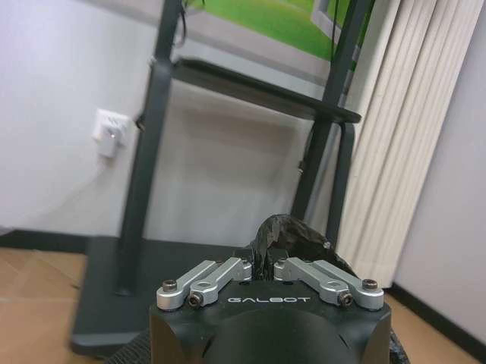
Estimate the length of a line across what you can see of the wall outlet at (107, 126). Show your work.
Real span: about 8.8 cm
Opposite edges: (95, 124), (127, 130)
Span in the image = sqrt((127 - 95)^2 + (130 - 124)^2) = 33 px
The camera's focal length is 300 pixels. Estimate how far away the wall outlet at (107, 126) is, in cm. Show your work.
Distance = focal length * real span / span in the image = 300 * 8.8 / 33 = 80.0 cm
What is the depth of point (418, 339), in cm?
92.0
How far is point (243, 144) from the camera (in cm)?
99.2
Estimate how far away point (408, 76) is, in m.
0.967
